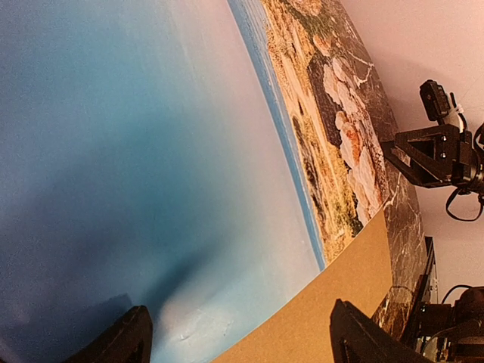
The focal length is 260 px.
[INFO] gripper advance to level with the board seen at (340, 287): 8 centimeters
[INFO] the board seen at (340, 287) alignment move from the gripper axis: Right by 9 centimeters; down by 8 centimeters
